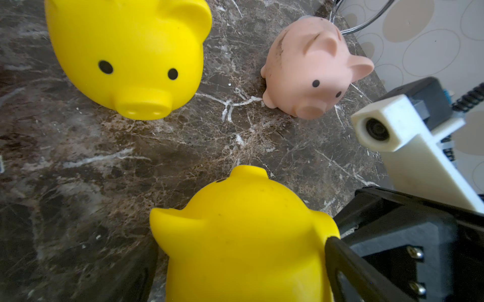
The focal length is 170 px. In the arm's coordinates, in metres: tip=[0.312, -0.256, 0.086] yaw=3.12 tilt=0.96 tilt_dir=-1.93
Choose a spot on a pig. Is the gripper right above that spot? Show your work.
Pig: at (128, 48)
Spot straight below the gripper: (240, 246)
Gap right in the image ≈ -0.075 m
Gap up in the image ≈ 0.097 m
Image right, in the arm's axes = (cos(yaw), sin(yaw)) = (cos(3.12), sin(3.12)) = (-1.000, 0.022)
Image up, in the arm's axes = (-sin(yaw), cos(yaw)) = (-0.022, -1.000)
Move = gap right × image right + gap up × image up = -0.075 × (-1.000, 0.022) + 0.097 × (-0.022, -1.000) = (0.073, -0.099) m
New position = tip + move = (0.312, -0.256) + (0.073, -0.099) = (0.385, -0.355) m
Length of the move = √(0.073² + (-0.099)²) = 0.123 m
Lined up (within 0.02 m)? 0.123 ≥ 0.02, so no
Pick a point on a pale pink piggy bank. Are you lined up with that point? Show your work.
Pale pink piggy bank: at (310, 70)
Spot straight below the gripper: (240, 246)
Gap right in the image ≈ 0.080 m
Gap up in the image ≈ 0.155 m
Image right, in the arm's axes = (cos(yaw), sin(yaw)) = (cos(3.12), sin(3.12)) = (-1.000, 0.022)
Image up, in the arm's axes = (-sin(yaw), cos(yaw)) = (-0.022, -1.000)
Move = gap right × image right + gap up × image up = 0.080 × (-1.000, 0.022) + 0.155 × (-0.022, -1.000) = (-0.083, -0.153) m
New position = tip + move = (0.312, -0.256) + (-0.083, -0.153) = (0.229, -0.409) m
Length of the move = √((-0.083)² + (-0.153)²) = 0.174 m
Lined up (within 0.02 m)? 0.174 ≥ 0.02, so no
